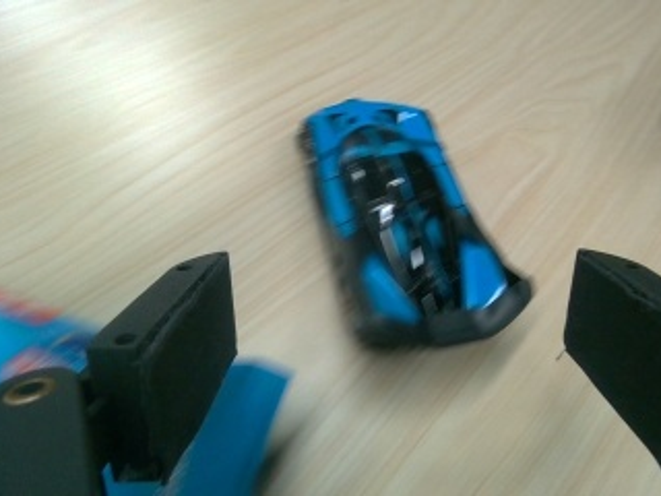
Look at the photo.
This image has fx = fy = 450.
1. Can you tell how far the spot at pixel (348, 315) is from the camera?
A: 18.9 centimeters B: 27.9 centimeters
A
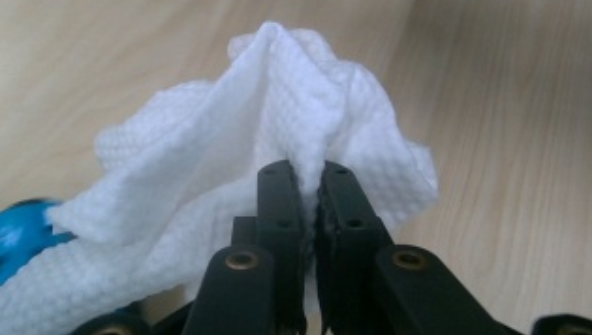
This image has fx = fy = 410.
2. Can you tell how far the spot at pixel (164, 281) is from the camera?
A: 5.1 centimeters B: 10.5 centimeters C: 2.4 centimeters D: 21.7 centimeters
B
